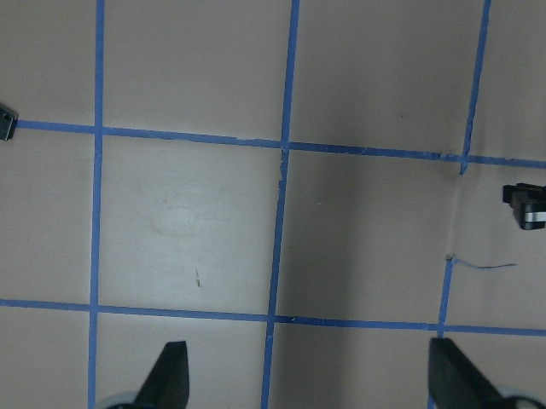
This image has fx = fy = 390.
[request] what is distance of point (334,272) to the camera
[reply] It's 0.544 m away.
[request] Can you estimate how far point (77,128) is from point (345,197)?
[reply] Close to 0.359 m.
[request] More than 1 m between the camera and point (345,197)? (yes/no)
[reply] No.
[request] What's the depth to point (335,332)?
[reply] 0.556 m or so.
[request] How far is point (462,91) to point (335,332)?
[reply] About 0.369 m.
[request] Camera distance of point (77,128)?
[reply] About 0.504 m from the camera.
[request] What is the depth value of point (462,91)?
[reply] Estimated at 0.517 m.
